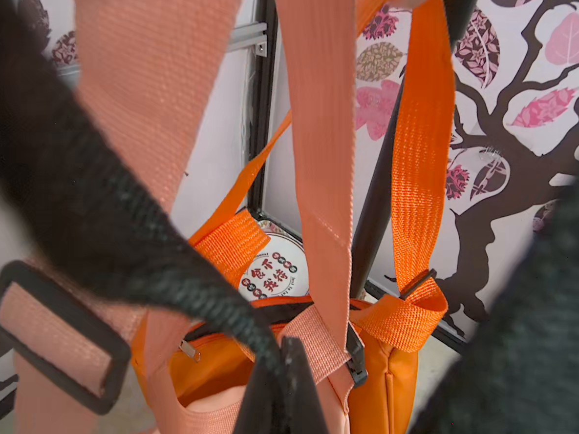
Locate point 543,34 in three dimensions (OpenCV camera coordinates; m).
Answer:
(0.348, -0.235, 0.442)

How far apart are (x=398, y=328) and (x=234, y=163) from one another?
633mm

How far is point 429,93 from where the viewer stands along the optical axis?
0.155 metres

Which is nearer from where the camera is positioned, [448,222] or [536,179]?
[536,179]

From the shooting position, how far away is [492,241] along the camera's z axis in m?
0.625

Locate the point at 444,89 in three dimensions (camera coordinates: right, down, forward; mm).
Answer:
(72, -56, 151)

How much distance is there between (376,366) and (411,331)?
0.129 feet

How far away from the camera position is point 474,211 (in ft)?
2.018

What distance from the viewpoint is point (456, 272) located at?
700 mm

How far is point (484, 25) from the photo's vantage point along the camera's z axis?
0.471 meters

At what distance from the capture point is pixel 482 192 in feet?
1.939

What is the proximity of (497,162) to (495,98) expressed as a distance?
10.0 centimetres

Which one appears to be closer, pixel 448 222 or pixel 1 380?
pixel 1 380

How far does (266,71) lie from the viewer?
2.244 feet

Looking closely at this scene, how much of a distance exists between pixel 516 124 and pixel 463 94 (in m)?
0.086

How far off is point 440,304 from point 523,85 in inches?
16.84

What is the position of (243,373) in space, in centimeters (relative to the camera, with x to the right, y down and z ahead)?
(-3.9, 11.9, 28.5)

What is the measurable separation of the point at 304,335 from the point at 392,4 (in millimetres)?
169

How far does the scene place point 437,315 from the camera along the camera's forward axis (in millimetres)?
222

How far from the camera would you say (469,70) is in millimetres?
509
